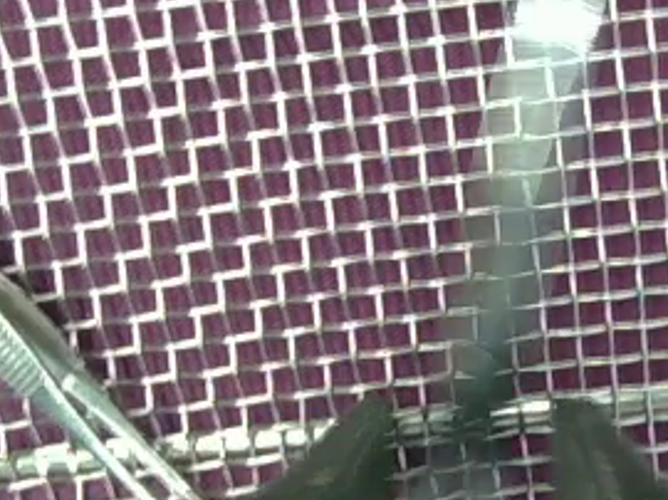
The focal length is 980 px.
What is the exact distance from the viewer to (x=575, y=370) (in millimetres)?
147

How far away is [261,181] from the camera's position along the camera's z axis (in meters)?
0.15

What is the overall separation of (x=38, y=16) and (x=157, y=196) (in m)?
0.03

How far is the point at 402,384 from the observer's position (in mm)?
153

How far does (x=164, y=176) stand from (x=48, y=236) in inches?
0.83

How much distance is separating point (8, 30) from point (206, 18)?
29mm

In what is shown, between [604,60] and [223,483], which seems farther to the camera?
[223,483]

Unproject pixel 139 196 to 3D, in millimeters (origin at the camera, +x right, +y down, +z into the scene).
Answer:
(-29, -8, 156)

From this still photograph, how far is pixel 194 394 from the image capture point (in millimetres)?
161

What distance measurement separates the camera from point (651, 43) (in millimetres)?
135

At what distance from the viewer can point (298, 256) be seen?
0.15 m

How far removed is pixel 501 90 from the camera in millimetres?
141

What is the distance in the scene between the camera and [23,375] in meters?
0.16

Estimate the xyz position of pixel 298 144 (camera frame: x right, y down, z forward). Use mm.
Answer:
(-5, -16, 149)

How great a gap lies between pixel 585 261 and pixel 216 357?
0.196 ft

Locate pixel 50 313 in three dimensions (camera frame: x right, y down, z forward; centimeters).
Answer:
(-4.4, 1.0, 16.3)

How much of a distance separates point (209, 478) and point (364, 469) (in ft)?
0.19

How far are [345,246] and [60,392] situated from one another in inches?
1.97

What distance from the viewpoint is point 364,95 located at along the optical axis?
0.478ft

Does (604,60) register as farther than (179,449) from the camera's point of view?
No
